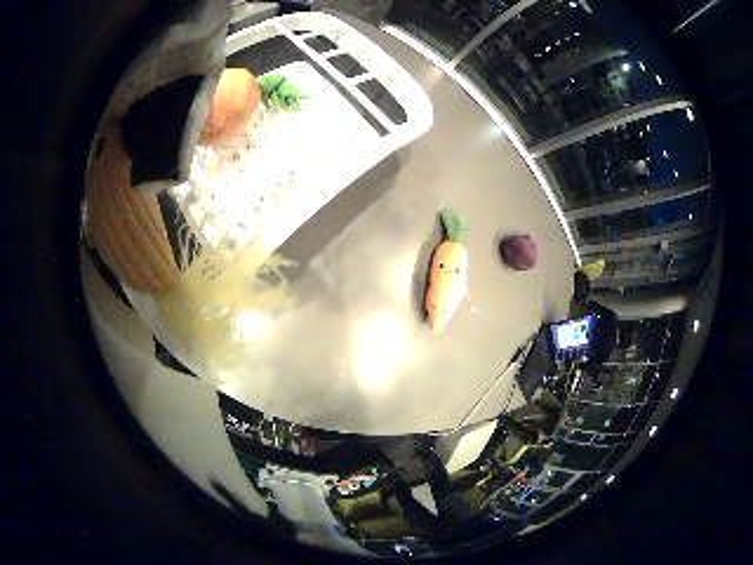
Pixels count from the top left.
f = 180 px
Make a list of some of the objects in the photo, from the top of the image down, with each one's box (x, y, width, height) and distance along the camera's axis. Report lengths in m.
orange carrot plush toy: [426, 210, 42, 122], 0.275 m
purple round vegetable: [501, 235, 38, 36], 0.373 m

